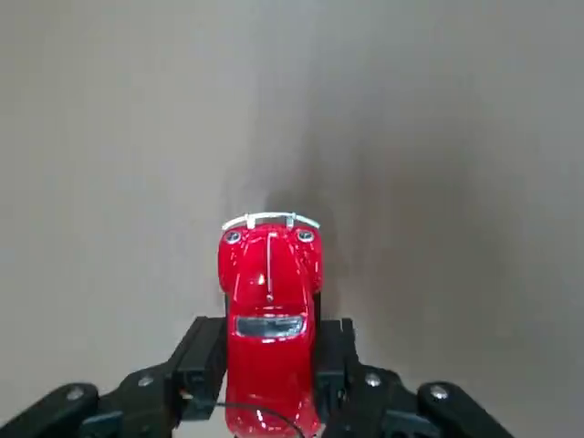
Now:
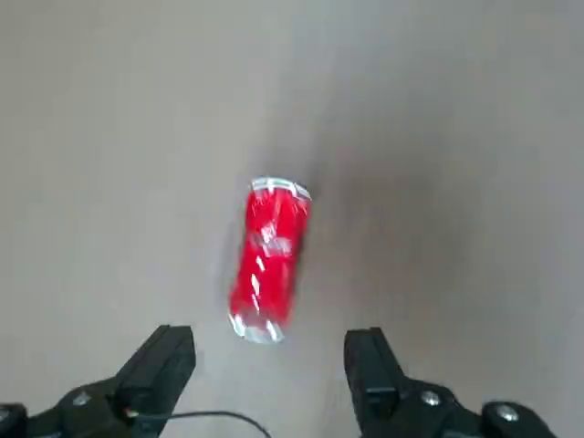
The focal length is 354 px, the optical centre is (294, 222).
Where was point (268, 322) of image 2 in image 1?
moved
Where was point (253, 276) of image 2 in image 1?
moved
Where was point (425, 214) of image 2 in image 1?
[484, 171]
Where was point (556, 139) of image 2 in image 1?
out of view
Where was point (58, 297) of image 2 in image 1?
[66, 341]
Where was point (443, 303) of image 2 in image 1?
[526, 277]
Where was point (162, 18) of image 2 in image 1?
[134, 0]
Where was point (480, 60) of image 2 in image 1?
out of view
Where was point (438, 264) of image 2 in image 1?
[511, 229]
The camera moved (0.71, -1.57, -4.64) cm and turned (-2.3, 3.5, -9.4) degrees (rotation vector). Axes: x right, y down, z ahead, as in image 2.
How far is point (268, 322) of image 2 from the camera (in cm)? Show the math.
In image 1: it moved, so can't triangulate
Depth ≈ 24.9 cm
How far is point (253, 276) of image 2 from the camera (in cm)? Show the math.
In image 1: it moved, so can't triangulate
Depth ≈ 23.6 cm
